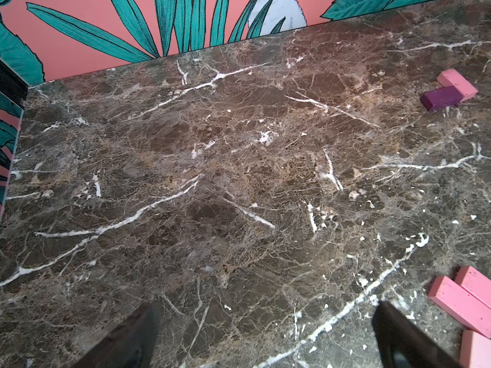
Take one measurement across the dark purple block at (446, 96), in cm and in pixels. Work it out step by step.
True size ≈ 6.9 cm
Edge pixels: (422, 103), (461, 93)
Size in pixels = √((461 − 422)² + (103 − 93)²) = 40 px
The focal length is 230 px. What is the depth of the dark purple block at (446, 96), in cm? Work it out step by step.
Distance = focal length × true size / size in pixels = 230 × 6.9 / 40 = 39.7 cm
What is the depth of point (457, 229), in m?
0.31
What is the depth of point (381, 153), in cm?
36.1
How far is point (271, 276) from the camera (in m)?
0.28
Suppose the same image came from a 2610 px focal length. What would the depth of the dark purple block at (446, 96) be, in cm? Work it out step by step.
Distance = focal length × true size / size in pixels = 2610 × 6.9 / 40 = 450.2 cm
